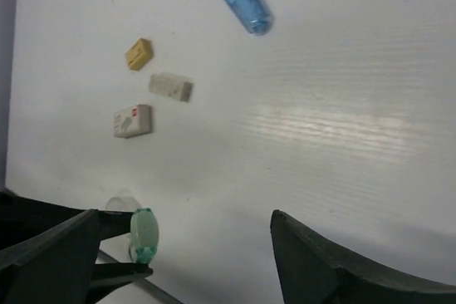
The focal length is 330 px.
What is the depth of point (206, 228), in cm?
31.7
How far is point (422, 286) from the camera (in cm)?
6.8
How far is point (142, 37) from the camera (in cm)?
36.9
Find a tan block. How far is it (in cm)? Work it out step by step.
Pixel: (139, 53)
Edge pixels: (128, 66), (150, 43)
Span in pixels = √((150 - 128)² + (66 - 43)²) = 32 px
Real span ≈ 3.8 cm
Distance from the camera = focal length × real span / span in pixels = 330 × 3.8 / 32 = 39.2 cm
